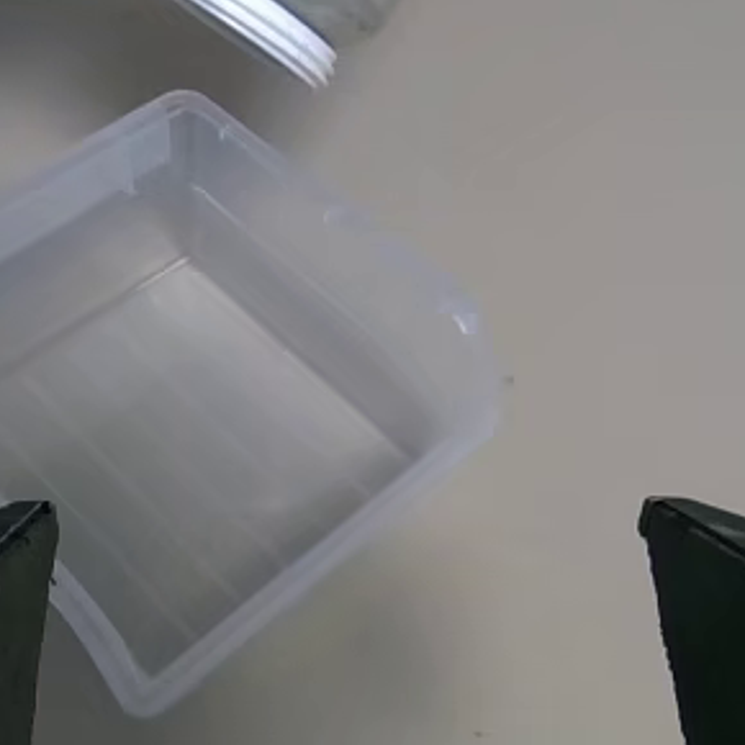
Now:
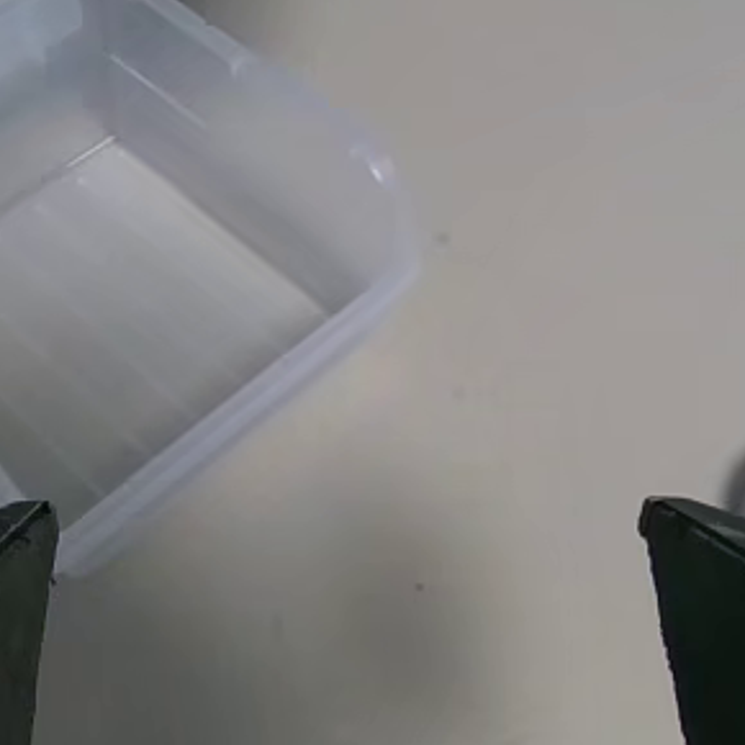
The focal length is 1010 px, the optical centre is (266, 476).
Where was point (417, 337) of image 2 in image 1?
[491, 483]
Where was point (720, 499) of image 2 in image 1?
out of view
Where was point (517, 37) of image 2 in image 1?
[583, 179]
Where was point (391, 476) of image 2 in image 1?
[468, 626]
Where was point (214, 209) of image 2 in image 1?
[291, 339]
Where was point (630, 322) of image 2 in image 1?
[698, 477]
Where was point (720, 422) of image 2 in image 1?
out of view
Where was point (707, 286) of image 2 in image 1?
out of view
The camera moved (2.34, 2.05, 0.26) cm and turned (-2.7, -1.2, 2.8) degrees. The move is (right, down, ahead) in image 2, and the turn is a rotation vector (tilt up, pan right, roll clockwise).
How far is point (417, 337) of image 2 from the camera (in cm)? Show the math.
Match in image 1: (491, 483)
Lens distortion: small
With the camera's turn undone = (491, 483) rotated by (2.7, 1.2, -2.8) degrees = (512, 424)
Disparity in x = 512 − 417 = 95 px
Pixels from centre = 512 − 266 = 246 px
Depth = (focal length × move right − pixels from centre × move ahead) ÷ disparity = (1010 × 2.34 − 246 × 0.26) ÷ 95 = (2363.4 − 63.96) ÷ 95 = 2299.44 ÷ 95 = 24.2 cm
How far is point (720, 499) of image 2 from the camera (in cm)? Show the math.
Match in image 1: out of view, so can't triangulate
Depth ≈ 21.7 cm
